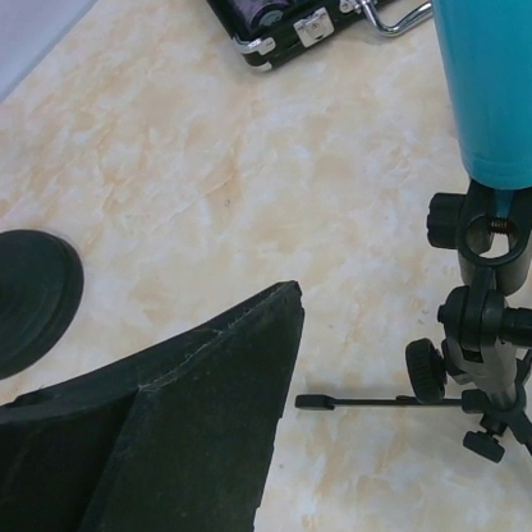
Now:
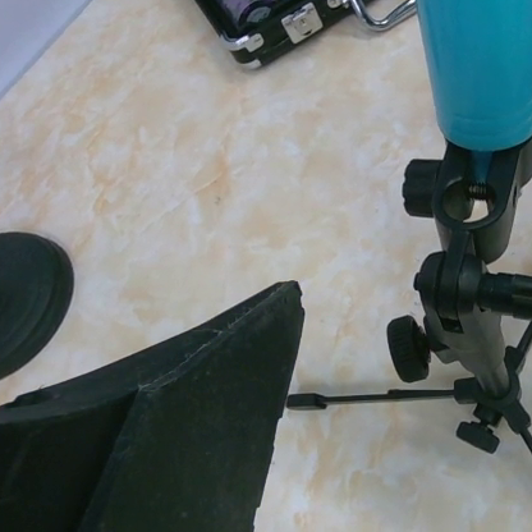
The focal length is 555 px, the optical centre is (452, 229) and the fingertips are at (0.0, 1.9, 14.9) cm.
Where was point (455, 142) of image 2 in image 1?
[479, 180]
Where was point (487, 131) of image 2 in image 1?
[510, 171]
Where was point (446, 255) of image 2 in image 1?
[469, 290]
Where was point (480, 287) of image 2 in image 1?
[502, 322]
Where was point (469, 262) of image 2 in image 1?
[493, 299]
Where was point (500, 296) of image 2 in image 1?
[521, 331]
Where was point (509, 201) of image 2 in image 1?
[530, 237]
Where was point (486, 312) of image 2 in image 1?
[506, 345]
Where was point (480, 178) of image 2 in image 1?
[501, 213]
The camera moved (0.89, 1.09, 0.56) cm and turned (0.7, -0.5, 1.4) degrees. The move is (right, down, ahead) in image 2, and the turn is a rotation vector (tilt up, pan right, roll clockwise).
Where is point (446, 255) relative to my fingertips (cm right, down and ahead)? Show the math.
In image 1: (469, 290)
Lens distortion: small
Without the rotation = (469, 290) rotated by (-0.7, 0.5, -1.4) degrees = (475, 296)
Disparity in y = 296 - 255 = 41 px
Pixels from centre = 296 - 229 = 67 px
Depth = (focal length * move down - pixels from centre * move ahead) / disparity = (555 * 1.09 - 67 * 0.56) / 41 = (604.95 - 37.52) / 41 = 567.43 / 41 = 13.8 cm
Right of the camera = (x - centre x) * depth / focal length = (446 - 452) * 13.8 / 555 = -0.1 cm
Down from the camera = (y - centre y) * depth / focal length = (255 - 229) * 13.8 / 555 = 0.6 cm
Offset = (right, down, depth) - fingertips = (-0.1, 0.6, 13.8) - (0.0, 1.9, 14.9) = (-0.1, -1.3, -1.1) cm
Between the fingers? maybe
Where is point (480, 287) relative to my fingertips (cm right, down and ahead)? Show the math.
In image 1: (502, 322)
Lens distortion: small
Without the rotation = (502, 322) rotated by (-0.7, 0.5, -1.4) degrees = (509, 328)
Disparity in y = 328 - 287 = 41 px
Pixels from centre = 328 - 229 = 99 px
Depth = (focal length * move down - pixels from centre * move ahead) / disparity = (555 * 1.09 - 99 * 0.56) / 41 = (604.95 - 55.44) / 41 = 549.51 / 41 = 13.4 cm
Right of the camera = (x - centre x) * depth / focal length = (480 - 452) * 13.4 / 555 = 0.7 cm
Down from the camera = (y - centre y) * depth / focal length = (287 - 229) * 13.4 / 555 = 1.4 cm
Offset = (right, down, depth) - fingertips = (0.7, 1.4, 13.4) - (0.0, 1.9, 14.9) = (0.7, -0.5, -1.5) cm
Between the fingers? maybe
